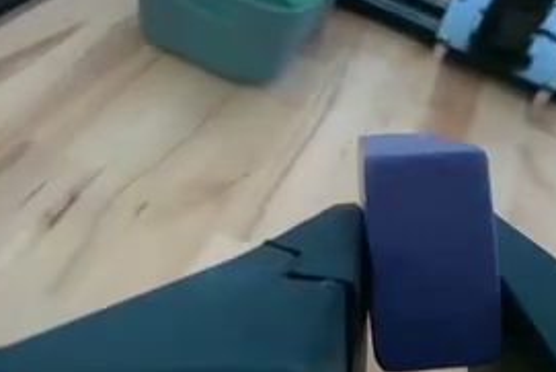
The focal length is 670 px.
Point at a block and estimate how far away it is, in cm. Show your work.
Location: (425, 190)
Opposite edges: (369, 255), (494, 246)
Apparent size = sqrt((494 - 369)^2 + (255 - 246)^2) = 125 px
Real size: about 1.5 cm
Distance = focal length * real size / apparent size = 670 * 1.5 / 125 = 8.0 cm
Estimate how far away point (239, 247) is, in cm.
39.9
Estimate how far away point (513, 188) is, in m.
0.527
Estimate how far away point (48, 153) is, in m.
0.407
